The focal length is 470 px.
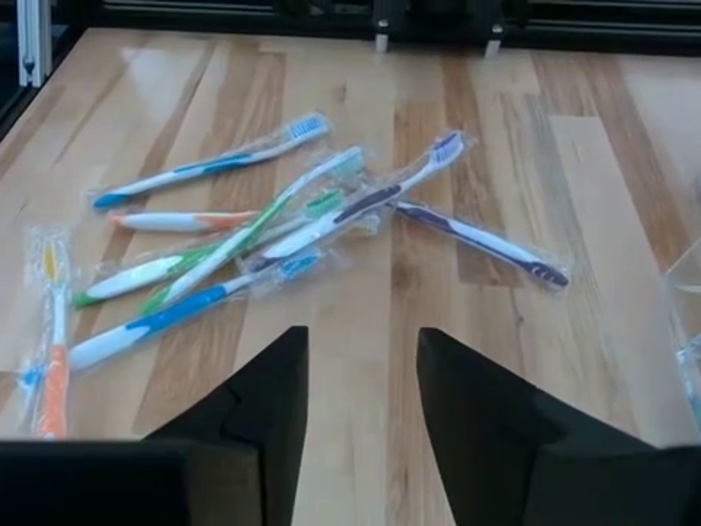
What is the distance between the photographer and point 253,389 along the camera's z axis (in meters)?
0.073

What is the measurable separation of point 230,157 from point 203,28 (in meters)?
0.210

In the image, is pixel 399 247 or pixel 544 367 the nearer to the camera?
pixel 544 367

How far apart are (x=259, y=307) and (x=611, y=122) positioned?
338 mm

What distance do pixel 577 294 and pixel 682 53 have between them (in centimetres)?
33.1

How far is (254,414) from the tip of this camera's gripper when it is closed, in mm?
47

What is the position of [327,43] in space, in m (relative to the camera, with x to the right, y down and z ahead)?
(-0.023, -0.220, 0.475)

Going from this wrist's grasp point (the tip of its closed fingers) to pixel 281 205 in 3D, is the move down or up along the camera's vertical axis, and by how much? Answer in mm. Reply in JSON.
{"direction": "up", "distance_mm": 57}

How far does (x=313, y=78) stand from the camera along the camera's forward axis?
43.7 cm

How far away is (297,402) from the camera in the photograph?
3.31 inches

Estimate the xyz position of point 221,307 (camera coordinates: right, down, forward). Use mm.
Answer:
(-80, 27, 288)

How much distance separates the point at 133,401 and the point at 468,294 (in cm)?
20.6

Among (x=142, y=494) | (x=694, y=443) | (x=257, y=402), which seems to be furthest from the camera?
(x=694, y=443)

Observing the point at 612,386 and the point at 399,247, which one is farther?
the point at 399,247

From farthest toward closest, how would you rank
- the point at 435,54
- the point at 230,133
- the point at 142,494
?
the point at 435,54 → the point at 230,133 → the point at 142,494

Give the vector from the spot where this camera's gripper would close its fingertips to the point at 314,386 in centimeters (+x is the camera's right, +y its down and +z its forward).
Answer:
(-2.3, 4.9, 15.2)

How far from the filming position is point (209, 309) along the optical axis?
287 mm

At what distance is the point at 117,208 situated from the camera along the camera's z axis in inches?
13.00

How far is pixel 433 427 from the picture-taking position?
93mm

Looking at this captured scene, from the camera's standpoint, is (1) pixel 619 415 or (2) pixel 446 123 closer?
(1) pixel 619 415

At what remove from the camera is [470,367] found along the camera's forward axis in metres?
0.083

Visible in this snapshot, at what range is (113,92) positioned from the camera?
0.413 meters

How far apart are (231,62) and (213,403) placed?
44.7 centimetres

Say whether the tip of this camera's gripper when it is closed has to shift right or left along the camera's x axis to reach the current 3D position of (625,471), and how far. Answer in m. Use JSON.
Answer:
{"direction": "right", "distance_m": 0.022}

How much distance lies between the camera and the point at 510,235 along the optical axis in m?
0.335

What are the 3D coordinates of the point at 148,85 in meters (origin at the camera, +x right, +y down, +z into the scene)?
(-0.185, -0.162, 0.421)

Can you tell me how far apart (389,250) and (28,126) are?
321 mm
